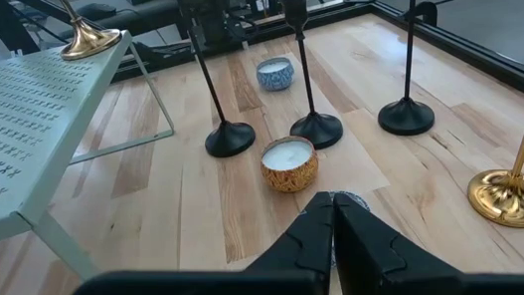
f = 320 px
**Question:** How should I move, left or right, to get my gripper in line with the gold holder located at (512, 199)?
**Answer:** right

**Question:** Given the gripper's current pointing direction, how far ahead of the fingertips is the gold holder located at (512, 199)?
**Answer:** 0.144 m

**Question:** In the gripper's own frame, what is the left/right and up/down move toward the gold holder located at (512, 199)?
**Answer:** 0.168 m right and 0.078 m down

